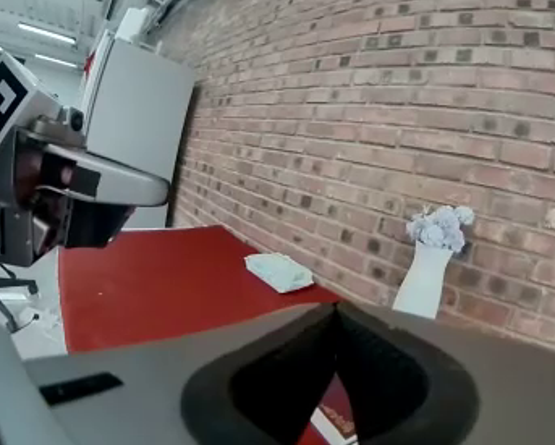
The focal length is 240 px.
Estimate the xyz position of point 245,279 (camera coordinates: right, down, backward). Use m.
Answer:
(-0.091, 0.157, -0.693)

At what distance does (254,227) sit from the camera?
3.125 ft

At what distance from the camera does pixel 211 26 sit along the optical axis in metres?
1.370

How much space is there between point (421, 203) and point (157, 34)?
371.9cm

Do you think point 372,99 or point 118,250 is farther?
point 118,250

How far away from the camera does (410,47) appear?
48.8 cm

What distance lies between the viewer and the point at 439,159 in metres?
0.468

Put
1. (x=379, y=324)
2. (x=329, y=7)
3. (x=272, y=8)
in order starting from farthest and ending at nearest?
(x=272, y=8) → (x=329, y=7) → (x=379, y=324)

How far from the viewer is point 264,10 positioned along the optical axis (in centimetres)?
95.5

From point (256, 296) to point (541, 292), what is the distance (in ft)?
2.121

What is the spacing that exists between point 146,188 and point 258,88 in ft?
3.069

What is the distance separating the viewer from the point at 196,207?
1.305 metres

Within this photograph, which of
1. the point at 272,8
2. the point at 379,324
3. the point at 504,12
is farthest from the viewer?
the point at 272,8

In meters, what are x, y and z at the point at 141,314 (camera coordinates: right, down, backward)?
(-0.263, 0.178, -0.453)

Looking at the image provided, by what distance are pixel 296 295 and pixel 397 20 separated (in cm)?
84.4

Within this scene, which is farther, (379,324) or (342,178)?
(342,178)

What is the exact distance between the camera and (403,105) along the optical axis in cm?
52.0

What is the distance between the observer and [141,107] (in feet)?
3.766

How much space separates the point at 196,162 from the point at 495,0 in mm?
1435

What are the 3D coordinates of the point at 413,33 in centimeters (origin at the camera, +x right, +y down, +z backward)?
(35.2, -51.9, -47.4)

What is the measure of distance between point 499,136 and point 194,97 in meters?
1.565

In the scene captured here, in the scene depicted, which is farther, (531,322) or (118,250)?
(118,250)

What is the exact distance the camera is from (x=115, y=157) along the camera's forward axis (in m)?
1.157
